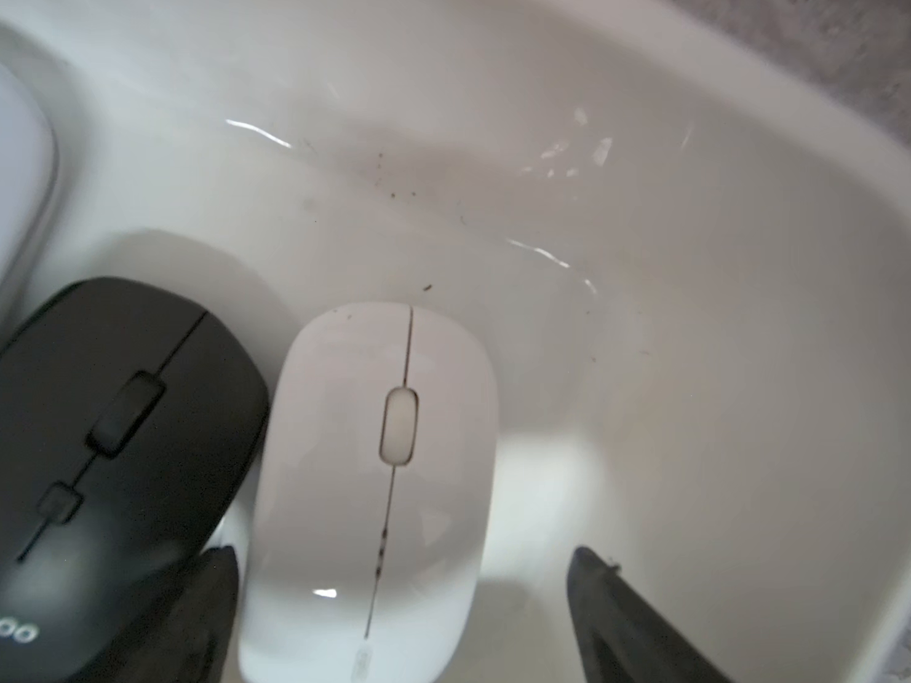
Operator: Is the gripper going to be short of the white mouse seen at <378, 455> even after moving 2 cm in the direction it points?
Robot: Nope.
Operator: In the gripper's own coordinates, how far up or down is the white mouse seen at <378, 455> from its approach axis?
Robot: Up: 2.6 cm.
